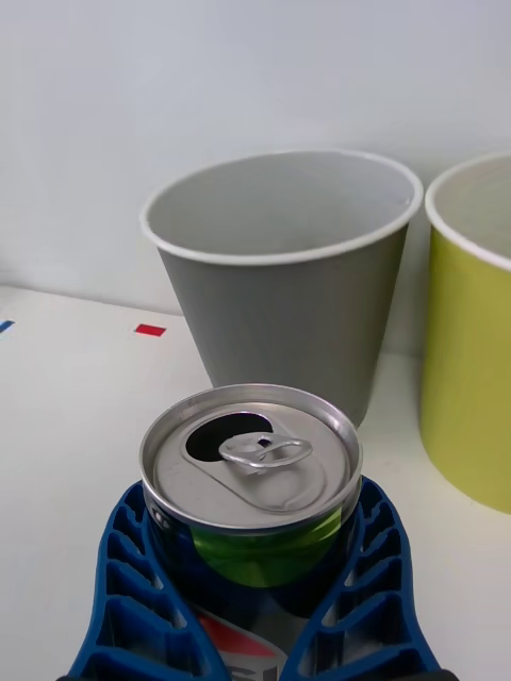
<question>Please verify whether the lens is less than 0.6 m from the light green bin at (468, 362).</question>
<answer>yes</answer>
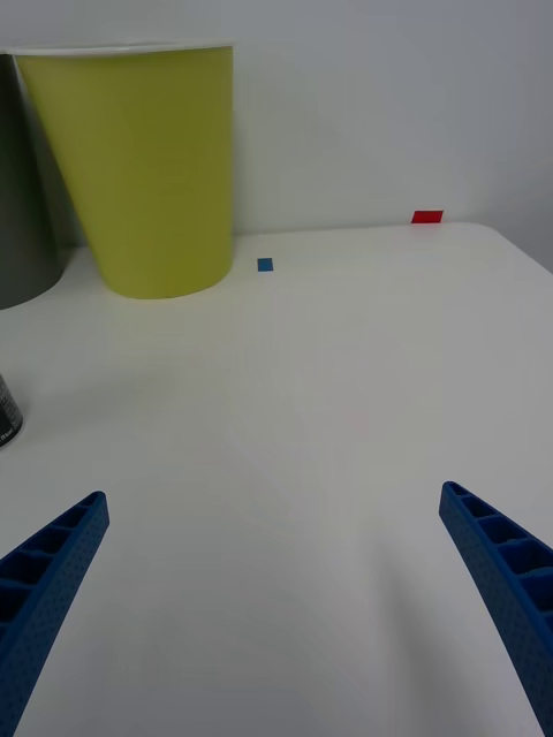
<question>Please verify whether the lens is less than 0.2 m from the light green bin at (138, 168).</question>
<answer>no</answer>
